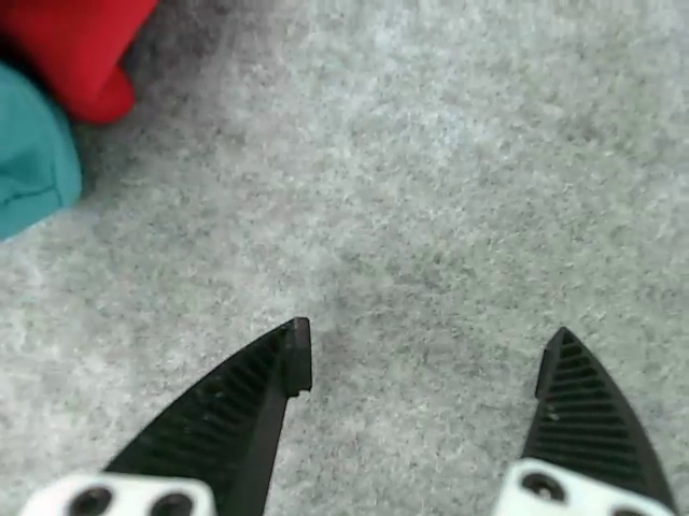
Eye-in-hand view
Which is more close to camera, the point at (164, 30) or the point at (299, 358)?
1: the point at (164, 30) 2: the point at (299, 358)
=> 2
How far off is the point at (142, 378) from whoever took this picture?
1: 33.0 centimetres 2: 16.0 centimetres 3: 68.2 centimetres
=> 2
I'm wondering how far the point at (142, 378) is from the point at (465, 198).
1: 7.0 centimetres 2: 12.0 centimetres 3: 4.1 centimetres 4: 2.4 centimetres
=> 2
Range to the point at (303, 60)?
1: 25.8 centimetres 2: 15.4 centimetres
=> 2
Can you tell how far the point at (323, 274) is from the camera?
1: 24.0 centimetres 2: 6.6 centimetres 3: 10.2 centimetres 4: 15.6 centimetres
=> 4
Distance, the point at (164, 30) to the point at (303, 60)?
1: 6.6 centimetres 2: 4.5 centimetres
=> 2
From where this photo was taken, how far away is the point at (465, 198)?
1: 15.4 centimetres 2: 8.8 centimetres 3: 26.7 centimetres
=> 1
